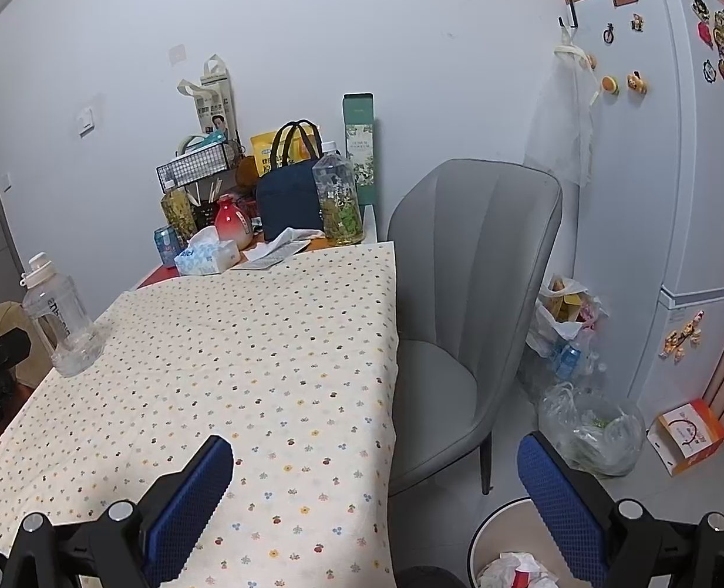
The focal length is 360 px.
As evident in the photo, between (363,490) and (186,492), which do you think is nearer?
(186,492)

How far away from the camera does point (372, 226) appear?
91.4cm

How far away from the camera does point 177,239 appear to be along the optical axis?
0.906 metres

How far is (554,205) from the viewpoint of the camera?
54.2 cm

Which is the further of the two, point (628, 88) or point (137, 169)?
point (137, 169)

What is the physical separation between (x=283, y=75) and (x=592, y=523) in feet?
4.061

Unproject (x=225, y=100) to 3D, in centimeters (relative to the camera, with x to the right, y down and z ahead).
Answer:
(-42.9, -62.4, 96.7)

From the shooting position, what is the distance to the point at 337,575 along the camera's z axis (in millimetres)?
203

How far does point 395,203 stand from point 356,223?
43.0 cm

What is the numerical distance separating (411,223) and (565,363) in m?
0.638

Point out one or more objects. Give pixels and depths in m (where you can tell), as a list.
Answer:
- table (279, 353): 0.466 m
- trash bin (482, 546)

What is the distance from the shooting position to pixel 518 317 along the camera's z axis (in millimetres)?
553

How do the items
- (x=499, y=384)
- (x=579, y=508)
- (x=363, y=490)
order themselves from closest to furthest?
1. (x=579, y=508)
2. (x=363, y=490)
3. (x=499, y=384)

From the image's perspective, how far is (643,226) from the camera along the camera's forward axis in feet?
2.506

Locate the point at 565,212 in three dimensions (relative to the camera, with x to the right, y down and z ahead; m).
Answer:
(0.723, -0.312, 1.126)

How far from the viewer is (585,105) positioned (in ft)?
2.829

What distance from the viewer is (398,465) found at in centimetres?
61.0

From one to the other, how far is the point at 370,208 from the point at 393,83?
42.2 centimetres
